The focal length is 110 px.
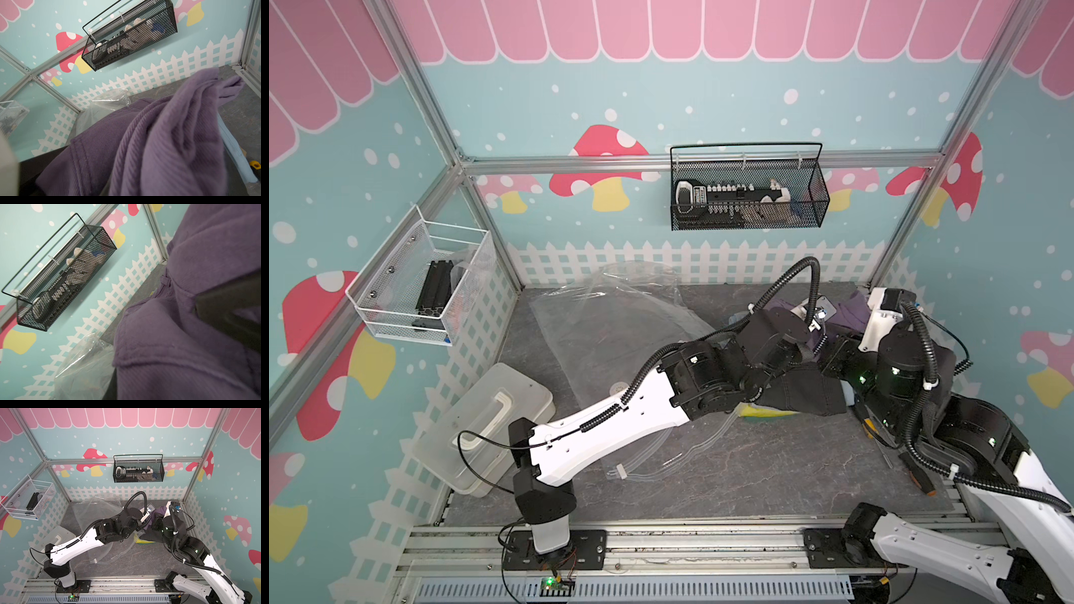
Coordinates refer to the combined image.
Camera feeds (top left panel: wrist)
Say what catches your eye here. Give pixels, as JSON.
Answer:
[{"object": "purple trousers", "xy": [166, 136]}]

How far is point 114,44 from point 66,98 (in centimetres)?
72.1

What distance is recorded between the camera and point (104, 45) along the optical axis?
0.413 metres

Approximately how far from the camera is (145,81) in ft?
2.415

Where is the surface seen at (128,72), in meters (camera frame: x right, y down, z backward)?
(-0.014, -0.154, -0.699)

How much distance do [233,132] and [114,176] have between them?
1.707 ft

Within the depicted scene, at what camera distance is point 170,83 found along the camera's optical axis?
68.8 cm

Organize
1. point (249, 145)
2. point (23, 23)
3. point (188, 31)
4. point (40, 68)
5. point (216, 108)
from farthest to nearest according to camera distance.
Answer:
point (40, 68) → point (23, 23) → point (188, 31) → point (249, 145) → point (216, 108)

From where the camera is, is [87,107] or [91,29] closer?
[91,29]

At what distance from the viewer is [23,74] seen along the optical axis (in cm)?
71.5

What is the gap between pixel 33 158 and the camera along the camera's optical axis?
107 millimetres

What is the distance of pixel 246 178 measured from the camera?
25.8 cm

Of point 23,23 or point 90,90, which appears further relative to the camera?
point 90,90

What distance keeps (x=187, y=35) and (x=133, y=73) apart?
344 mm

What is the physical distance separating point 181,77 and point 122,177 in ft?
2.380

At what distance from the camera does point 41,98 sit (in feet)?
2.564

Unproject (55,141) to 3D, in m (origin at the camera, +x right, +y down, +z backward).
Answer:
(-0.528, 0.286, -0.797)

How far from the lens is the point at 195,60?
603 millimetres
